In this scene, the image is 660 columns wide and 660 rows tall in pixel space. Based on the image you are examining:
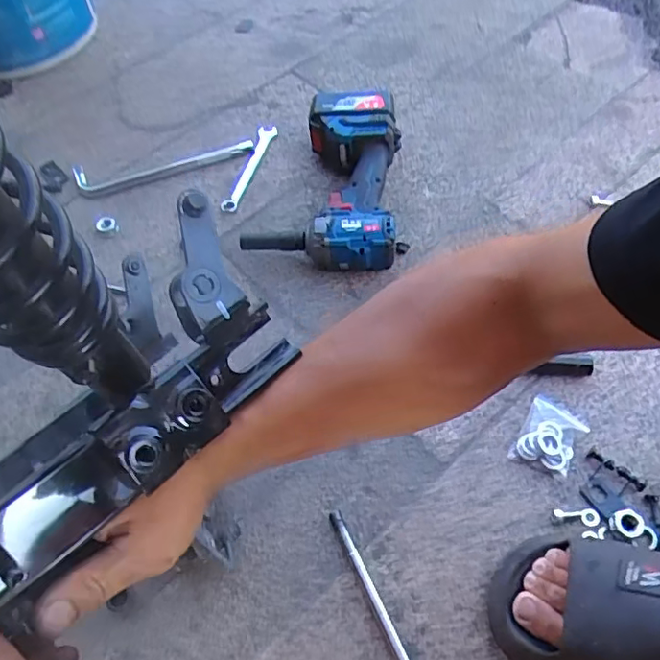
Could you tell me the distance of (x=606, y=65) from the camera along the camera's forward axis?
2.762 feet

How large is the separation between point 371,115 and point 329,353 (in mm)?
485

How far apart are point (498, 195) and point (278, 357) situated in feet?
1.655

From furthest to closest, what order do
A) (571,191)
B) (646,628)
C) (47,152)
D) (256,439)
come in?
(47,152) > (571,191) > (646,628) > (256,439)

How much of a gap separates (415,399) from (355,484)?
260 millimetres

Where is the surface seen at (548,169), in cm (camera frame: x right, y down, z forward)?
(28.8, -21.2, 75.8)

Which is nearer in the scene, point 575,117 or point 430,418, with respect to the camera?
point 430,418

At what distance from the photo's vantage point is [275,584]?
52.7cm

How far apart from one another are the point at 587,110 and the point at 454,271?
61.4cm

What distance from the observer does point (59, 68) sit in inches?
35.98

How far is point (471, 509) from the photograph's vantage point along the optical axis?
553mm

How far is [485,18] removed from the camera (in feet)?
2.969

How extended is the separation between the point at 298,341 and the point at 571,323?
1.317ft

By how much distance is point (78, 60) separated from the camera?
0.913m

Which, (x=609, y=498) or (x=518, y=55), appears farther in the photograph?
(x=518, y=55)

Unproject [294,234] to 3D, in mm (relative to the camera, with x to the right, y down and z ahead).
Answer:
(-45, -120, 721)

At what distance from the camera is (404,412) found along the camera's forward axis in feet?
1.118

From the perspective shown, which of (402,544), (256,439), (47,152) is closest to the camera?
(256,439)

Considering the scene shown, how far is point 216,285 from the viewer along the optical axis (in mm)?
320

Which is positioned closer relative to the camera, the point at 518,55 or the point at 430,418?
the point at 430,418

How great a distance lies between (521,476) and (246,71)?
2.327ft

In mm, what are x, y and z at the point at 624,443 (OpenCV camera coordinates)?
(294, 113, 574)

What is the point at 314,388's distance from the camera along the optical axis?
32.4 cm
